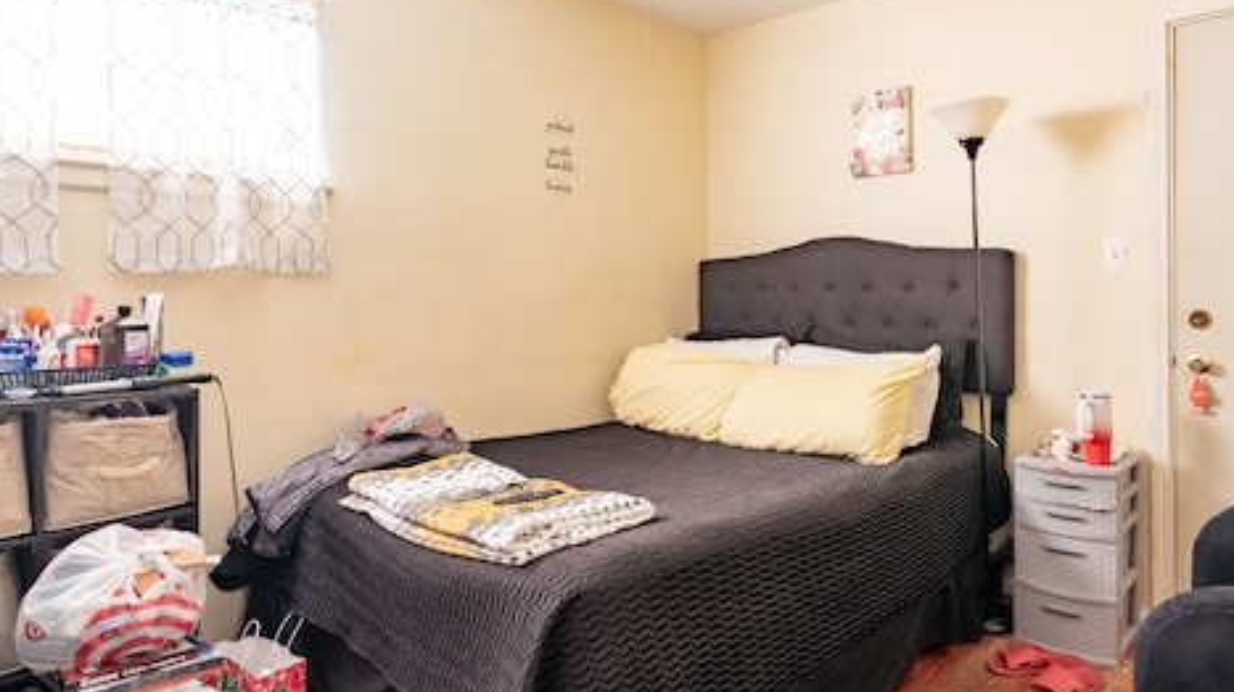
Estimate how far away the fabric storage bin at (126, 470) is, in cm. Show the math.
Edges: (44, 472), (187, 472)
Actual size ≈ 33.8 cm
Size in the image = 187 - 44 = 143 px
Focal length ≈ 780 px
Distance from the camera = focal length × actual size / size in the image = 780 × 33.8 / 143 = 184.4 cm
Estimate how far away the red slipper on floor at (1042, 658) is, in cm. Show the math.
Edges: (986, 667), (1088, 663)
Actual size ≈ 32.5 cm
Size in the image = √((1088 - 986)² + (667 - 663)²) = 102 px
Distance from the camera = focal length × actual size / size in the image = 780 × 32.5 / 102 = 248.5 cm
